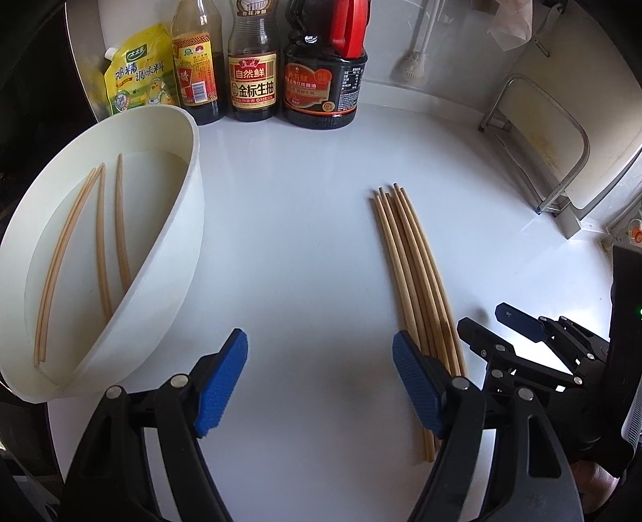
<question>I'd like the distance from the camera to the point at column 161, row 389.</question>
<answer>6.5 centimeters.</answer>
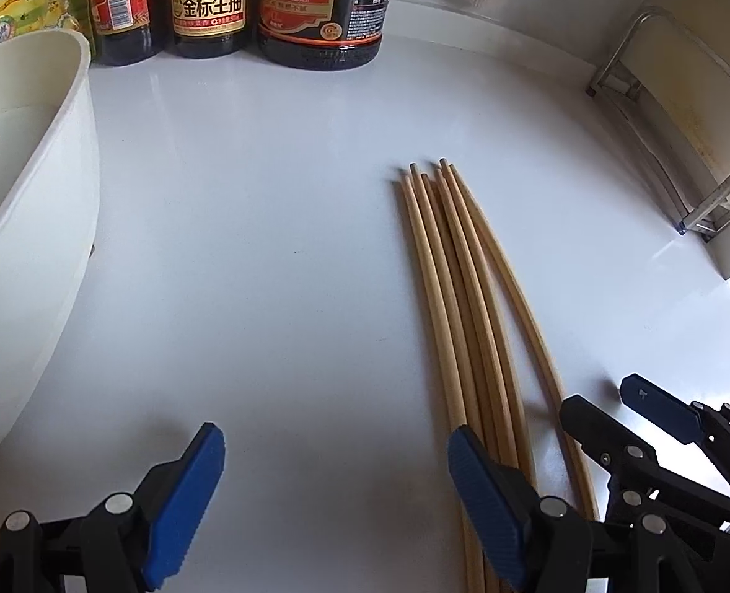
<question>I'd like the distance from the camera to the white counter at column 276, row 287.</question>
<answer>16.0 centimeters.</answer>
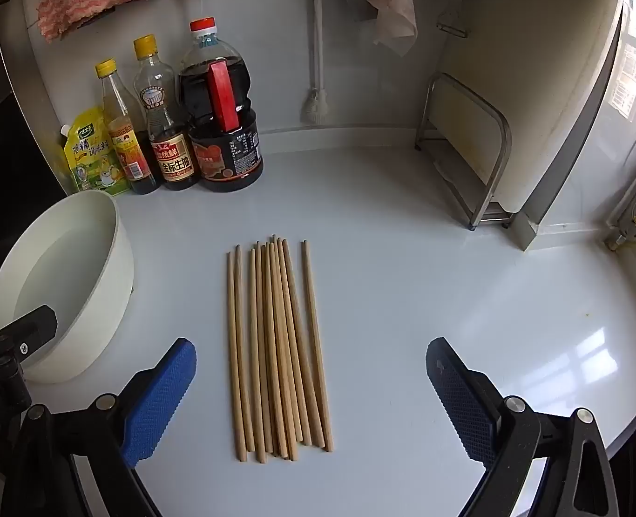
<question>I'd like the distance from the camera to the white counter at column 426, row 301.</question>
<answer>29.9 centimeters.</answer>
